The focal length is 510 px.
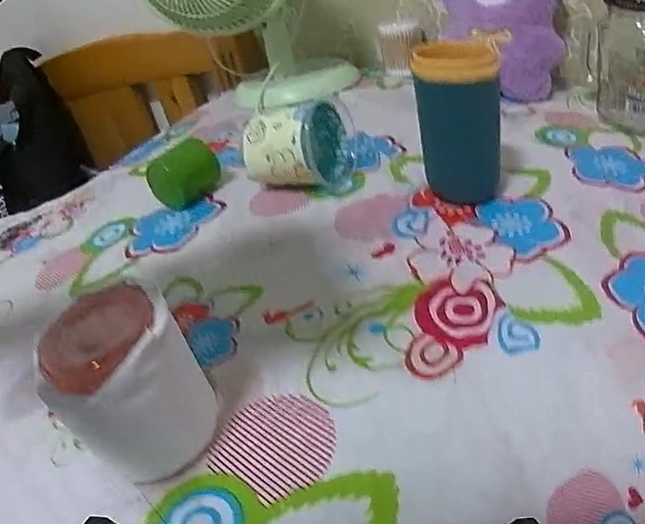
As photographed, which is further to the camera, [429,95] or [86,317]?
[429,95]

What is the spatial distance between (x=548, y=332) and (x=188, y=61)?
2.569 ft

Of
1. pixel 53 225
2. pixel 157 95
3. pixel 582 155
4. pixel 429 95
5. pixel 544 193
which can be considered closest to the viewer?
pixel 429 95

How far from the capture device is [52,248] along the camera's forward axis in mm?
451

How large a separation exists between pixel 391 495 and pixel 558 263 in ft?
0.59

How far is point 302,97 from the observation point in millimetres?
627

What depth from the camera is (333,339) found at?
270 mm

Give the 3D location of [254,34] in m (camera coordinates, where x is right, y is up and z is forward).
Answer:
(-0.105, 0.380, 0.781)

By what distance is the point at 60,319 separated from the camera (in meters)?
0.21

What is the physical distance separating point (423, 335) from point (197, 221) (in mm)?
231

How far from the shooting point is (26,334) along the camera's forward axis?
13.43 inches

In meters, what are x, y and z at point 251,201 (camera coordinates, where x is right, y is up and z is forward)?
(-0.058, 0.051, 0.420)

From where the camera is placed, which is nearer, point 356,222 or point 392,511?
point 392,511

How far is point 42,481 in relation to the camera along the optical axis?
0.23m

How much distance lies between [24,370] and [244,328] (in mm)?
165

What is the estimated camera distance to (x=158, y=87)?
0.90 m

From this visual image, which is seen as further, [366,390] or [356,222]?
[356,222]

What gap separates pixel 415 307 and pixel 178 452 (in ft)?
0.48

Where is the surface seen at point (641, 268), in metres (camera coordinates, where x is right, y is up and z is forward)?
(0.196, 0.007, 0.275)

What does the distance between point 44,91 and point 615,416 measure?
1.18 metres

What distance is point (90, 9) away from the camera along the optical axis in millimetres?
894

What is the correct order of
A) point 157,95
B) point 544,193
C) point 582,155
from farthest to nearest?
point 157,95 → point 582,155 → point 544,193

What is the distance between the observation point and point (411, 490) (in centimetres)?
18.9
